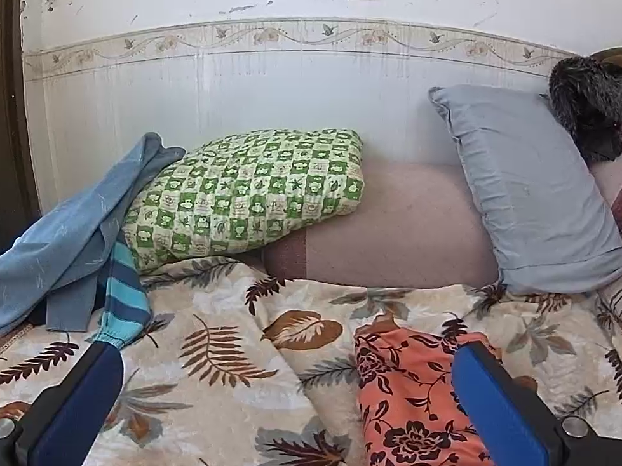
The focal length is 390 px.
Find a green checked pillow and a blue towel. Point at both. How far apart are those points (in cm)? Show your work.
Green checked pillow: at (238, 192), depth ≈ 79.8 cm
Blue towel: at (58, 258), depth ≈ 64.1 cm
Offset across the image ≈ 35.2 cm
Depth offset = 79.8 - 64.1 = 15.7 cm
Total distance = √(offset across the image² + depth offset²) = √(35.2² + 15.7²) = 38.5 cm
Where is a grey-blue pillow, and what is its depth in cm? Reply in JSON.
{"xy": [548, 221], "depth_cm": 70.8}
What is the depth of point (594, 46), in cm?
85.2
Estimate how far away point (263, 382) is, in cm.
56.1
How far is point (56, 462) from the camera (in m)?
0.07
